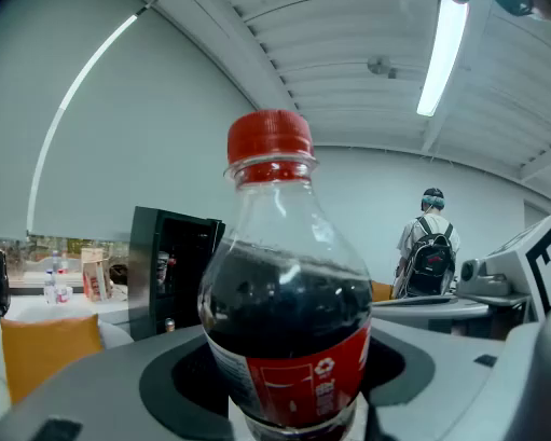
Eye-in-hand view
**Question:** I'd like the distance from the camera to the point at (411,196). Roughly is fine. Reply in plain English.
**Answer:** The distance between the lens and the point at (411,196) is 2.0m.

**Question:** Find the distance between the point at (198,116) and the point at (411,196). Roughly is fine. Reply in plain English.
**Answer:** Straight-line distance, the point at (198,116) to the point at (411,196): 2.8m.

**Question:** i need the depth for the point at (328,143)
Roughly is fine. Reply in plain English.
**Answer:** Measured from the camera, the point at (328,143) is 2.5m away.

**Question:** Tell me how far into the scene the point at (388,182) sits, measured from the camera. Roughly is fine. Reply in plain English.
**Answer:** Judging by eye, the point at (388,182) is 2.1m from the camera.

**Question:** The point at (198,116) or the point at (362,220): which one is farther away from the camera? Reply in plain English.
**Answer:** Between the point at (362,220) and the point at (198,116), the one that lies farther from the camera is the point at (362,220).

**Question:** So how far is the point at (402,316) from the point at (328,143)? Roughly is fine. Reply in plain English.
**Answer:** Measured point to point, the point at (402,316) and the point at (328,143) are 2.9m apart.

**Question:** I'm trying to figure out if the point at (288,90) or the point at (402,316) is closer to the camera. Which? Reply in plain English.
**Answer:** Measured from the camera, the closer of the point at (288,90) and the point at (402,316) is the point at (402,316).

